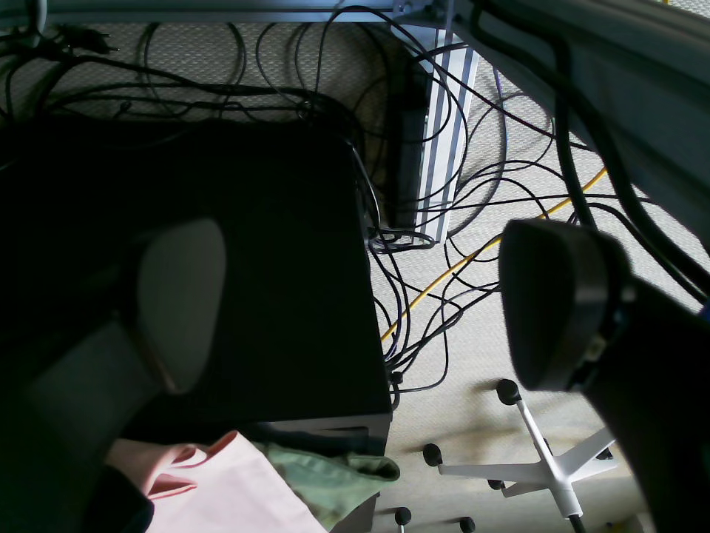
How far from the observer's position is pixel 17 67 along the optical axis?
1.908ft

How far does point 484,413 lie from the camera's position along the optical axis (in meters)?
1.241

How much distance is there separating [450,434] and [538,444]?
273 millimetres

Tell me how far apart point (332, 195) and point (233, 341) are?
0.247 m

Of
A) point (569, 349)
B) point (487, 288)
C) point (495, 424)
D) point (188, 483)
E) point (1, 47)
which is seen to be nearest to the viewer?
point (569, 349)

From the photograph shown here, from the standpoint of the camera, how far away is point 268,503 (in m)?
0.270

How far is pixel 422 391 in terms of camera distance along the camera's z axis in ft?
3.807

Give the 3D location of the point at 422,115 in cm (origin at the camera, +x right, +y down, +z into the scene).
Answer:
(10.2, -22.6, 60.2)

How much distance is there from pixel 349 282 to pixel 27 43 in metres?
0.584

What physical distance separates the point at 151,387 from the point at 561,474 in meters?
1.492

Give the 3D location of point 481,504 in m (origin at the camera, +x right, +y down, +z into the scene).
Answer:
(0.521, 0.977, 1.612)

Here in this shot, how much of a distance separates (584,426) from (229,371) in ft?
4.750

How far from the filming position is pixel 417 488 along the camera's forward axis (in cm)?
149.7

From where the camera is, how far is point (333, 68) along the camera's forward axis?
605mm

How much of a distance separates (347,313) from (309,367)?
0.195 feet

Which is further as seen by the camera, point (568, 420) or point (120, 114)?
point (568, 420)

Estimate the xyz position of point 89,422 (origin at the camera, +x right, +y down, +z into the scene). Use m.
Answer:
(-0.041, 0.024, 0.063)

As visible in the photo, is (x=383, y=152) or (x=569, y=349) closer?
(x=569, y=349)

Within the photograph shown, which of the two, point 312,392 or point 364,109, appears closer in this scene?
point 312,392

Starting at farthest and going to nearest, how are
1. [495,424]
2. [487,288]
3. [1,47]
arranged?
1. [495,424]
2. [487,288]
3. [1,47]

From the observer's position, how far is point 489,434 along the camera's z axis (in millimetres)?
1309

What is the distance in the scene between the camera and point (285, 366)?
0.280 m

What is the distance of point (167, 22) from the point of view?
54.4cm
